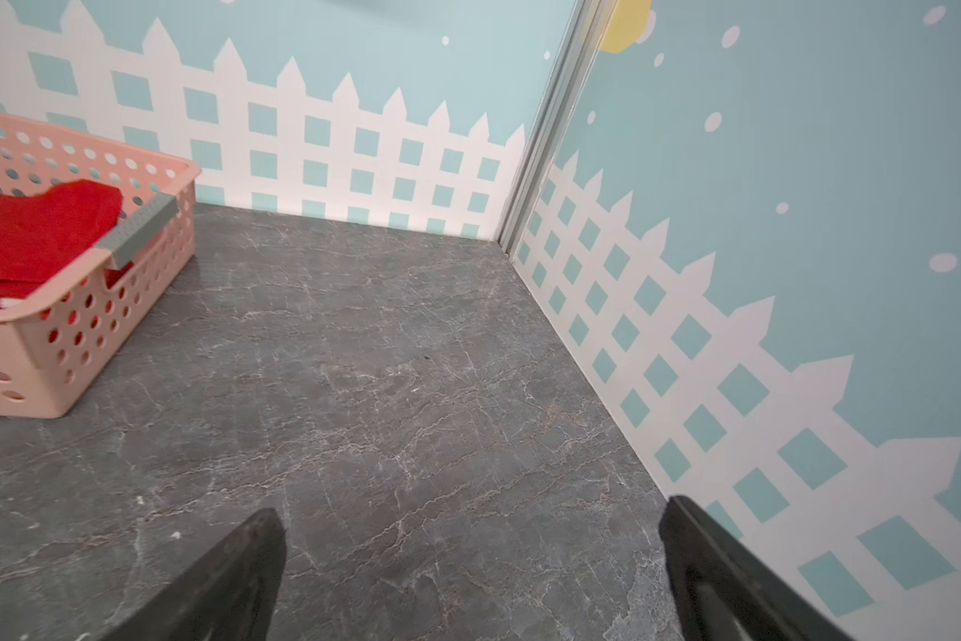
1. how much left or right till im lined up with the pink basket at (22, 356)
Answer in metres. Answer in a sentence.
The horizontal offset in the image from the tool tip to the pink basket at (22, 356) is 0.230 m to the left.
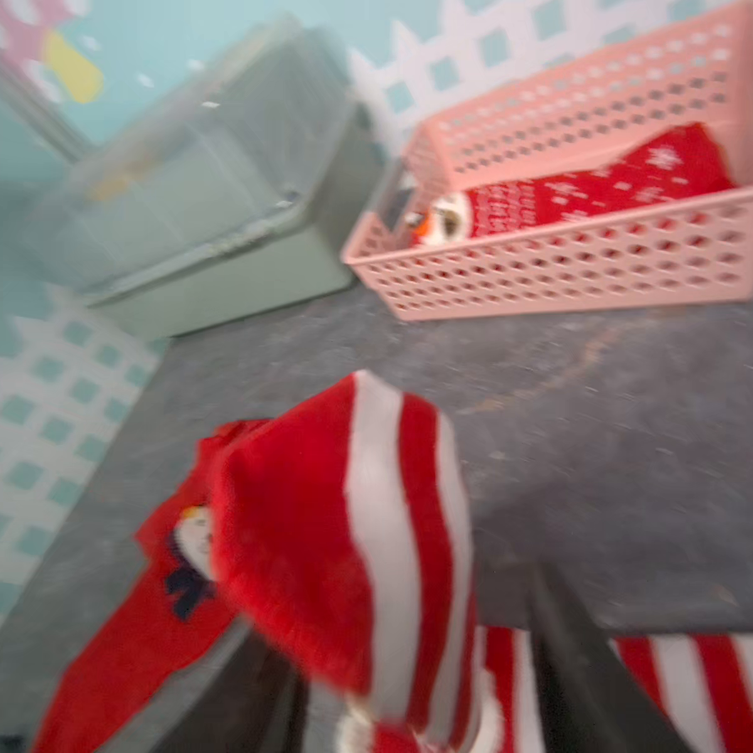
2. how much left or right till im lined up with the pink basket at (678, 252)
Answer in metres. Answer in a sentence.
The horizontal offset in the image from the tool tip to the pink basket at (678, 252) is 0.153 m to the right.
